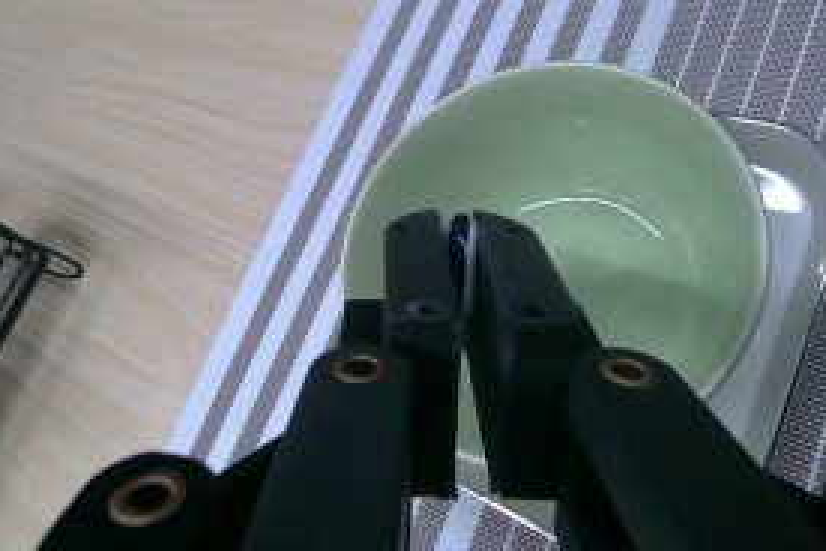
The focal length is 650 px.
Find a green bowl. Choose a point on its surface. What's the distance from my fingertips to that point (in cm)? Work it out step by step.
Where the fingertips would meet: at (439, 253), depth ≈ 11.2 cm
Green bowl: at (573, 148), depth ≈ 22.1 cm
Ahead = object depth - fingertip depth = 22.1 - 11.2 = 10.9 cm
Right of the fingertips ≈ 5.4 cm
Down from the fingertips ≈ -2.9 cm
Total distance = √(ahead² + right² + down²) = √(10.9² + 5.4² + (-2.9)²) = 12.5 cm
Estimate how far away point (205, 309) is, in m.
0.327
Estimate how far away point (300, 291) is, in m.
0.304
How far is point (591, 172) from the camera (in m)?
0.226
